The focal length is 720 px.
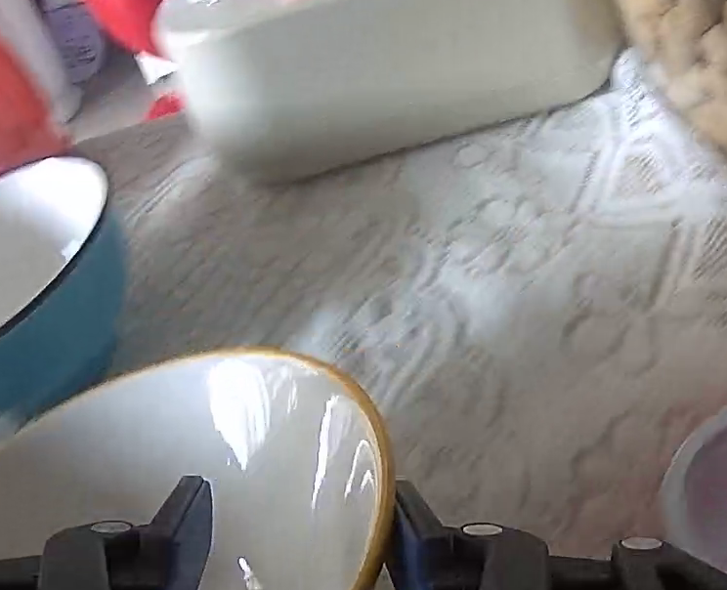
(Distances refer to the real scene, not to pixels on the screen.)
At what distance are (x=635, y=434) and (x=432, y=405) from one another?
76 mm

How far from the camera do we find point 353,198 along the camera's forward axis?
37.0cm

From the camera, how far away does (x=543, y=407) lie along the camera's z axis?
0.254 meters

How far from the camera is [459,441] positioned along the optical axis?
0.253 metres

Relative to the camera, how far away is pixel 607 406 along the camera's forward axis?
24.7 centimetres

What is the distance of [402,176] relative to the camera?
1.225 ft

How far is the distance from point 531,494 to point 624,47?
25.6 centimetres

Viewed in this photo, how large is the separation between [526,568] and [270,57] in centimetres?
29.8

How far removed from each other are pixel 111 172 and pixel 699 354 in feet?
1.232

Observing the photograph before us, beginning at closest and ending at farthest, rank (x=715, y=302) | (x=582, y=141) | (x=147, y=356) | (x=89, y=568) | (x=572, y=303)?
(x=89, y=568), (x=715, y=302), (x=572, y=303), (x=147, y=356), (x=582, y=141)

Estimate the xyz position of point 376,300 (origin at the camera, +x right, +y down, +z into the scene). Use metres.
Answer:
(0.006, 0.002, 0.313)

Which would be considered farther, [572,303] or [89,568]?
[572,303]

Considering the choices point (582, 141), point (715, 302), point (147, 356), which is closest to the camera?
point (715, 302)

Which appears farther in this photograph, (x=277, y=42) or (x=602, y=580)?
(x=277, y=42)

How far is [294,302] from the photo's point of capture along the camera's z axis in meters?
0.325

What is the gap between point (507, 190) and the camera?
345 millimetres

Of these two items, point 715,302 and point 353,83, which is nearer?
point 715,302

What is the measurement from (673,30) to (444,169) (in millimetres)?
143

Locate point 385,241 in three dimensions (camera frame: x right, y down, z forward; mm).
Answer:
(10, -25, 340)

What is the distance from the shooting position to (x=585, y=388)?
255 mm

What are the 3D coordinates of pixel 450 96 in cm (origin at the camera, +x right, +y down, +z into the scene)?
(4.6, -10.2, 36.4)

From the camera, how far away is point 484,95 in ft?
1.202

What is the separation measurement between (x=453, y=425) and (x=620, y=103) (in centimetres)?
20.9
